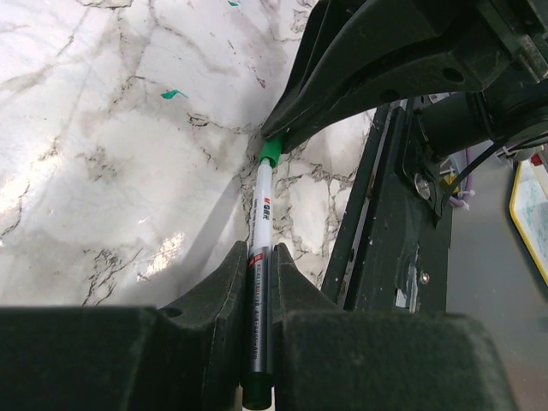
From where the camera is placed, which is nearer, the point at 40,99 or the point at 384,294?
the point at 40,99

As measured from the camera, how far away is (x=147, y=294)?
0.142 m

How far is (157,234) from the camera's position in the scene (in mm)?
153

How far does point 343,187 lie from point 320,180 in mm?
27

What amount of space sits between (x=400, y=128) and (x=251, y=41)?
0.206 m

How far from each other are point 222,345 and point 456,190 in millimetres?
432

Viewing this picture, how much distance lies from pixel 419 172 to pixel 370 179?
0.083 meters

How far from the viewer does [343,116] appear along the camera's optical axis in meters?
0.169

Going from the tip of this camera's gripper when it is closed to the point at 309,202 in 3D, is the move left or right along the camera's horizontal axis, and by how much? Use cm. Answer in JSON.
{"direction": "right", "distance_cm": 2.9}

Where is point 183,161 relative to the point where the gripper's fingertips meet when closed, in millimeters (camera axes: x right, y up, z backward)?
(-41, 43, -23)

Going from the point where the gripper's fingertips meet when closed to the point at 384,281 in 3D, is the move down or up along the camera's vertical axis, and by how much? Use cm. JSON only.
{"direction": "down", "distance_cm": 3.9}

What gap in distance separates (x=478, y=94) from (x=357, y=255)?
0.217 metres

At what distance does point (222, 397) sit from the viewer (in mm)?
78

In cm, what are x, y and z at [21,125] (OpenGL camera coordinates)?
(-9.8, 3.2, -12.8)

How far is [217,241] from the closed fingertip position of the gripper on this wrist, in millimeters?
34

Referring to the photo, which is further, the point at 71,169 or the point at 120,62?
the point at 120,62

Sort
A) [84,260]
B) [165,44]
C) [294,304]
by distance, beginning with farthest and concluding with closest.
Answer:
[165,44] > [84,260] > [294,304]

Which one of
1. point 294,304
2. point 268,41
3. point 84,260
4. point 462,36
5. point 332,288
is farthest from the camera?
point 268,41

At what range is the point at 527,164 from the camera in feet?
2.488

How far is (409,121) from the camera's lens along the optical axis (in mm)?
378

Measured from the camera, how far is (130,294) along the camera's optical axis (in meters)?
0.137

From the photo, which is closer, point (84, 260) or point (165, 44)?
point (84, 260)

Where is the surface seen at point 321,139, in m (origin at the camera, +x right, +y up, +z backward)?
(0.035, 0.055, -0.263)

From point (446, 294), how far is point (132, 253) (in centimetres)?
30.6

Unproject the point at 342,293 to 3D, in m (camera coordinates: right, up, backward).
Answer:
(0.048, -0.060, -0.240)

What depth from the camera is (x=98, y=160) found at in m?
0.143

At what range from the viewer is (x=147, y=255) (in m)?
0.147
